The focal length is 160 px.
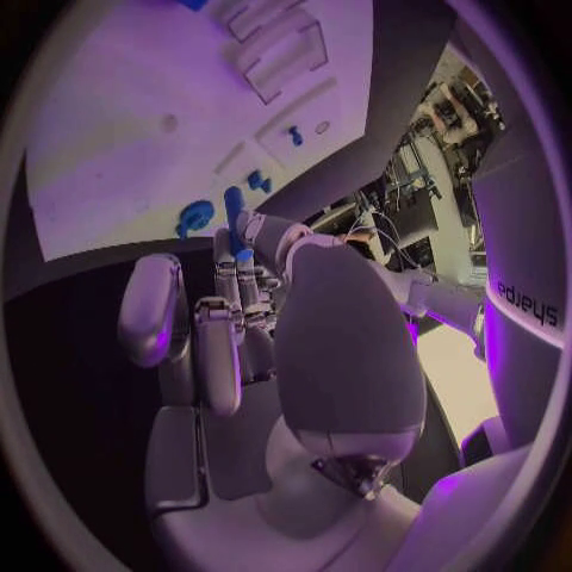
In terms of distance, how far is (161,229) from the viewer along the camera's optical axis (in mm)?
222

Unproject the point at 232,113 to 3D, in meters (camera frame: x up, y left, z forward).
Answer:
(0.136, 0.049, 0.121)

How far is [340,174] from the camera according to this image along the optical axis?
397 millimetres

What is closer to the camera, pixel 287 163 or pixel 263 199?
pixel 287 163

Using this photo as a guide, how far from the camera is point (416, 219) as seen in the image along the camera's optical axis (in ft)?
3.740

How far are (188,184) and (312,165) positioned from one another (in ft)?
0.771

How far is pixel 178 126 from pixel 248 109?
0.070m

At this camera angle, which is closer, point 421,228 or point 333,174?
point 333,174

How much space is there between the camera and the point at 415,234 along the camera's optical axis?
3.842 feet

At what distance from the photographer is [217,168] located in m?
0.183

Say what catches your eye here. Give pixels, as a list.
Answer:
- peg (235,203)

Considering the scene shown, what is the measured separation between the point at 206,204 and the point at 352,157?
0.341 meters

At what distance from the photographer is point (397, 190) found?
1121mm

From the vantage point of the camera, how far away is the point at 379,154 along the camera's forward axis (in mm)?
352

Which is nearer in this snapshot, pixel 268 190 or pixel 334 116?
pixel 334 116

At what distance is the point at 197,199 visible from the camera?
217 mm

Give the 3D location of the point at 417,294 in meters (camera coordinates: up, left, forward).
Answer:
(-0.024, -0.408, 0.384)

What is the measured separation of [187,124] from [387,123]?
0.359 meters
